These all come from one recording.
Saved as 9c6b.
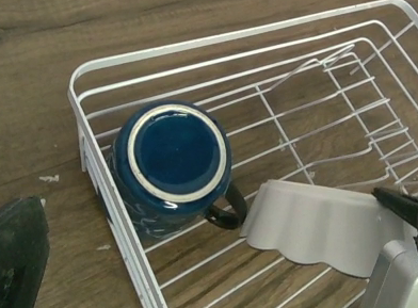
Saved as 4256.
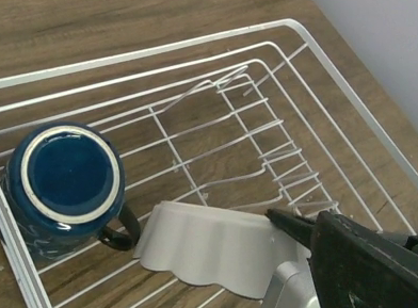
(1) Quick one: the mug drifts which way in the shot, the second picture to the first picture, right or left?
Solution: right
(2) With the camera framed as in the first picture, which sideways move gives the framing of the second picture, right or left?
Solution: right
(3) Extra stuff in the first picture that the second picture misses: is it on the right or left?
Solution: left
